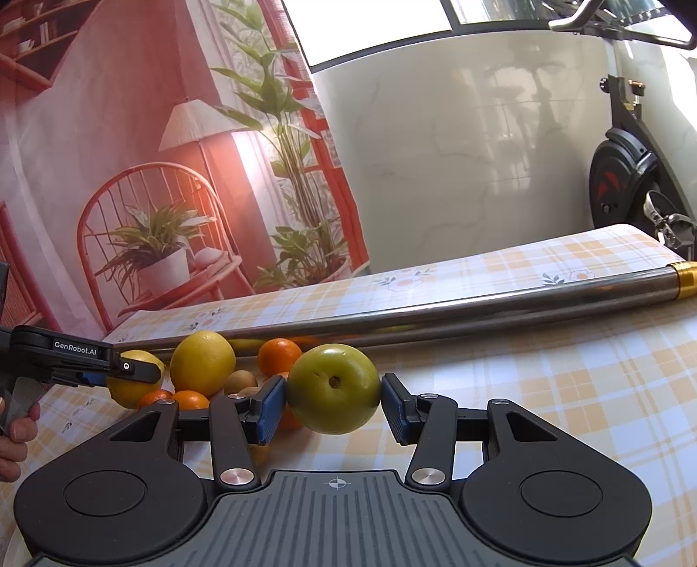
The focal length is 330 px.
1. Seen from the camera, does the small orange at [277, 357] appear farther or closer than the green apple?
farther
2. Suppose the fingers open to 79 mm. Is the small orange at [277, 357] narrow enough to slip between them? (yes/no)
yes
